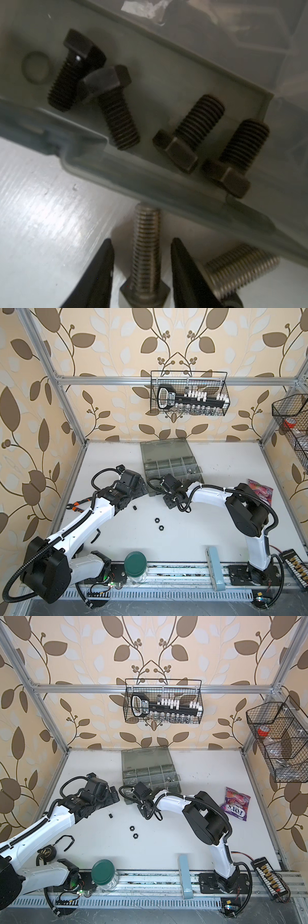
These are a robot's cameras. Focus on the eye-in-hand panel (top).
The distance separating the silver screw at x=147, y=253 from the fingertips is 0.8 cm.
